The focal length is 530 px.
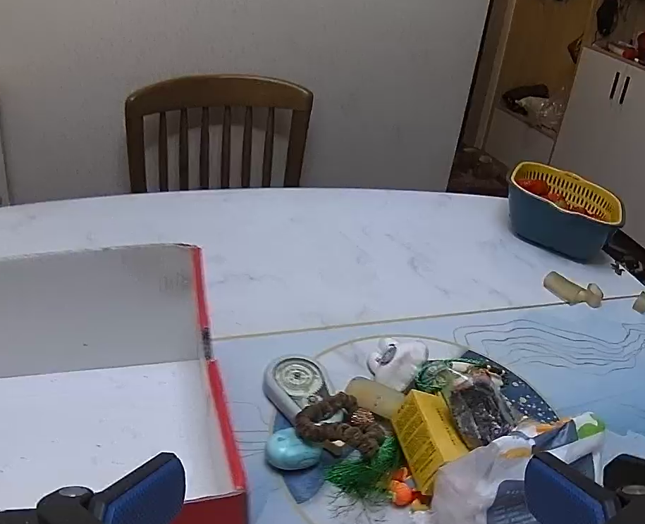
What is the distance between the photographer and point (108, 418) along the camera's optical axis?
1.165 ft

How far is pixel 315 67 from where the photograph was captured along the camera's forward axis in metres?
1.295

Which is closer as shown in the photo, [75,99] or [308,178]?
[75,99]

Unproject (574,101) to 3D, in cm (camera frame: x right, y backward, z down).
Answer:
(127.9, -243.2, -87.2)

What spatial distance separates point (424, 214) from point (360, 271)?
191 millimetres

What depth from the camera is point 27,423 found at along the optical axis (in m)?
0.337

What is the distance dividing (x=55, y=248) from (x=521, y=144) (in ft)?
9.375

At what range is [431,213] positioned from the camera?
0.725m

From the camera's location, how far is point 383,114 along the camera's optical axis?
1426 millimetres

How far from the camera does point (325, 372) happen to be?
1.347 feet

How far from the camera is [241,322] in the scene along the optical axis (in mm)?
473

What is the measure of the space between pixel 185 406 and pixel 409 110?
124.2 centimetres

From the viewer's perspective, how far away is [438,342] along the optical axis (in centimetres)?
48.1

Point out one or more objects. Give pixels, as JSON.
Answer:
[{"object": "red box", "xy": [222, 428]}]

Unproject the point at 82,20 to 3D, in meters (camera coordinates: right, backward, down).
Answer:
(-0.556, -1.044, -0.575)

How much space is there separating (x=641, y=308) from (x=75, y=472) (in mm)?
640

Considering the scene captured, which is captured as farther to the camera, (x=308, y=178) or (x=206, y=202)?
(x=308, y=178)

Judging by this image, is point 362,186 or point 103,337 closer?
point 103,337
